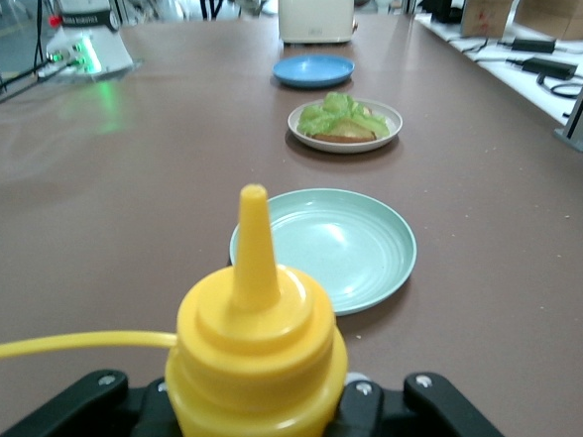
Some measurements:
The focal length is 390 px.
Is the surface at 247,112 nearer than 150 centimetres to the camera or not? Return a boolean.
True
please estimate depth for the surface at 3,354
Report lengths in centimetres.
25.2 centimetres
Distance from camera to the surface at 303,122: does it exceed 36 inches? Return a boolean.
False
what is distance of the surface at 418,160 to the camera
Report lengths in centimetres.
59.7 centimetres
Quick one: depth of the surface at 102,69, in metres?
0.992 metres
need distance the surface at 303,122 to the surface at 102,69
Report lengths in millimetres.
645 millimetres
